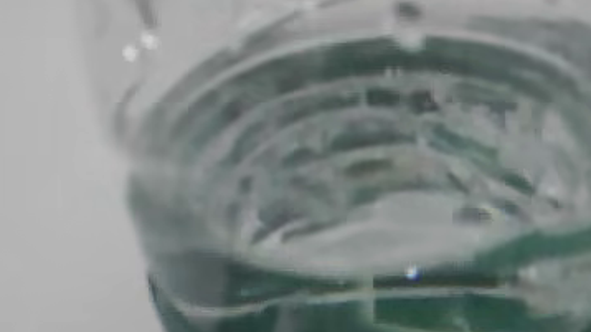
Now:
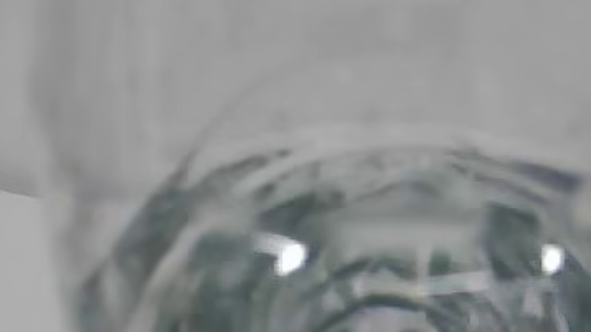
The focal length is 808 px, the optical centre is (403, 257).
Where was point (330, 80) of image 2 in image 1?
out of view
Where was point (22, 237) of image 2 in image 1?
out of view
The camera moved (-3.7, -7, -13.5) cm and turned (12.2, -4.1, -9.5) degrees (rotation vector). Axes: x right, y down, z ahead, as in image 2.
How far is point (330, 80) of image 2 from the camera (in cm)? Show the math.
Same point in image 1: out of view, so can't triangulate
Depth ≈ 38.5 cm
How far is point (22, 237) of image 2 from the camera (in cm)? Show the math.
Same point in image 1: out of view, so can't triangulate
Depth ≈ 55.8 cm
